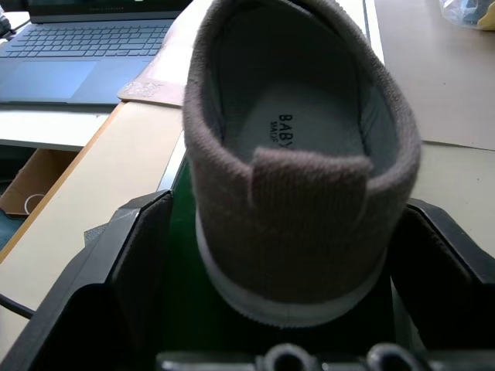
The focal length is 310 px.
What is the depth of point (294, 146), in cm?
9.9
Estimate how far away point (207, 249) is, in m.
0.08
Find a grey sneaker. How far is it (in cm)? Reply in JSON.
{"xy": [303, 139], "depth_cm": 10.0}
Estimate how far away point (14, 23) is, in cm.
58.5
